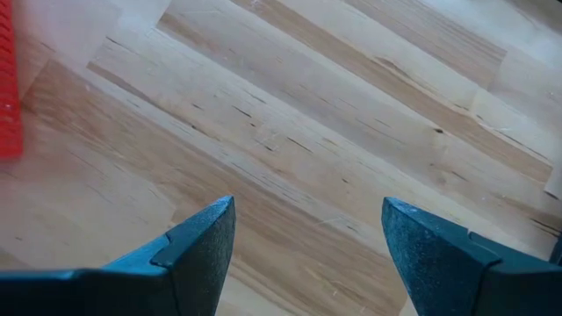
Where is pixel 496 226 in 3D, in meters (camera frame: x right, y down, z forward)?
(0.158, 0.050, 0.212)

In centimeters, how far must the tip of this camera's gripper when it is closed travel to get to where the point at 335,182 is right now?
9.3

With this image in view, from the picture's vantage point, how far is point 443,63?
0.701 ft

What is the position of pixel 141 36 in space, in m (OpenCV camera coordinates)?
(-0.097, -0.082, 0.189)

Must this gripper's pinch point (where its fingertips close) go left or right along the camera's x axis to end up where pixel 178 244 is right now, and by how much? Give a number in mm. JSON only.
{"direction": "left", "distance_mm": 36}

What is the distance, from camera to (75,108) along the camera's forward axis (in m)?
0.18

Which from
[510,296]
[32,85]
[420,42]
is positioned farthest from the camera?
[420,42]

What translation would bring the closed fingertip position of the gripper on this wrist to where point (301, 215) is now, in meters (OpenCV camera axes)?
(0.000, 0.020, 0.086)

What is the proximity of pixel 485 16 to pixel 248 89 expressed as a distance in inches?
7.60

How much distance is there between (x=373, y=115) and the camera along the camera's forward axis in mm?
205

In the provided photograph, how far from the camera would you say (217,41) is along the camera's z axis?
0.20m

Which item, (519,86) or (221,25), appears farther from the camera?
(519,86)

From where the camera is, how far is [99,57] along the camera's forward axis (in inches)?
7.29

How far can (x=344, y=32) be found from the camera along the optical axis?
206 mm

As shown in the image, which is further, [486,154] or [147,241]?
[486,154]

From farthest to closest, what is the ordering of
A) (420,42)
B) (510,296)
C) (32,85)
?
(420,42) > (32,85) > (510,296)

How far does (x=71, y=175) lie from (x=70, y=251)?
47mm

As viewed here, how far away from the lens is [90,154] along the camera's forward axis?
0.595 feet

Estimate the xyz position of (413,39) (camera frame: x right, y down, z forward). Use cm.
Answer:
(9.5, -8.9, 21.2)

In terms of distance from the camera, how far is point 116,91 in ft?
0.61

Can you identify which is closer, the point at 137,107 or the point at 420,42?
the point at 137,107

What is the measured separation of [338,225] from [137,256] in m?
0.15

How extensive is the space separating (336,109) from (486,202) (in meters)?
0.13

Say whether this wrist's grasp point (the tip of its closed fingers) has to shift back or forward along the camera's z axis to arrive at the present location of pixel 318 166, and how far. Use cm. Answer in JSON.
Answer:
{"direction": "forward", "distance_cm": 8.9}

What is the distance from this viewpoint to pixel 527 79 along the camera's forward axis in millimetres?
222

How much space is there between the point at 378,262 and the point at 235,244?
100mm

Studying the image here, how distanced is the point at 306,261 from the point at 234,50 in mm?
153
